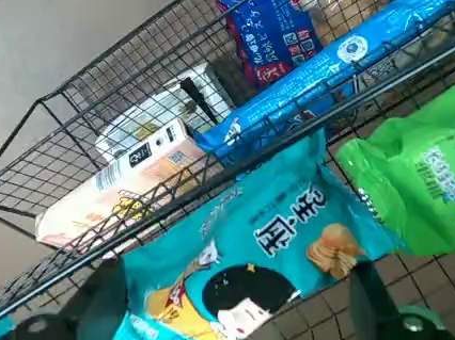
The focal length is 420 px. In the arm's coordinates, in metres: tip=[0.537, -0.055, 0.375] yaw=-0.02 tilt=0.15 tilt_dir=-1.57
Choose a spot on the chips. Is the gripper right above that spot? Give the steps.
Chips: at (239, 252)
Spot straight below the gripper: (240, 264)
Error right in the picture ≈ 0.002 m
Error up in the picture ≈ 0.017 m
Picture right, in the arm's axes = (cos(yaw), sin(yaw)) = (cos(-0.02), sin(-0.02)) = (1.000, -0.020)
Picture up, in the arm's axes = (-sin(yaw), cos(yaw)) = (0.020, 1.000)
Move = error right × picture right + error up × picture up = 0.002 × (1.000, -0.020) + 0.017 × (0.020, 1.000) = (0.002, 0.017) m
Goal = tip + move = (0.537, -0.055) + (0.002, 0.017) = (0.539, -0.038) m
Length of the move = √(0.002² + 0.017²) = 0.017 m
Lined up (within 0.02 m)? 0.017 < 0.02, so yes
